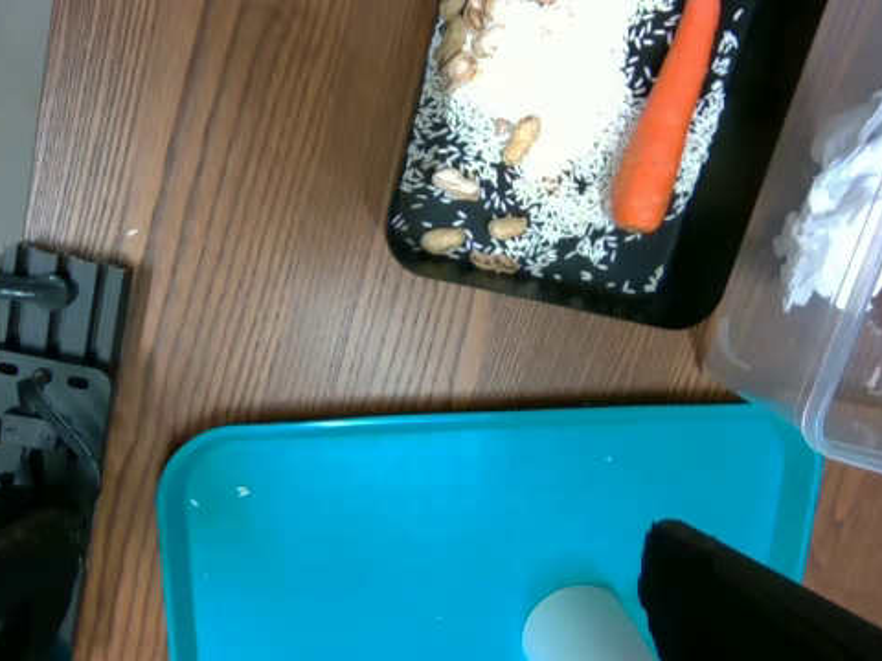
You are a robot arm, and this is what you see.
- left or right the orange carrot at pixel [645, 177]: right
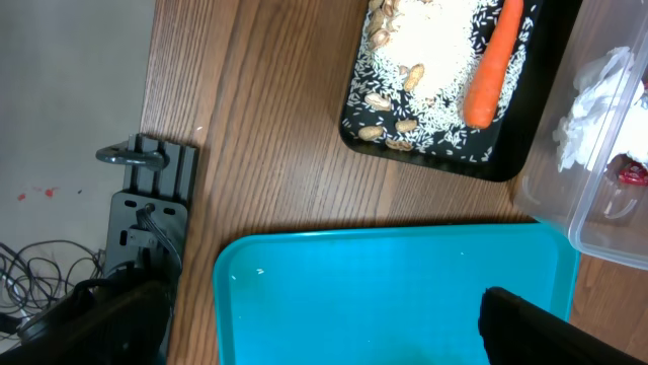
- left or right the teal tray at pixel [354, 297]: right
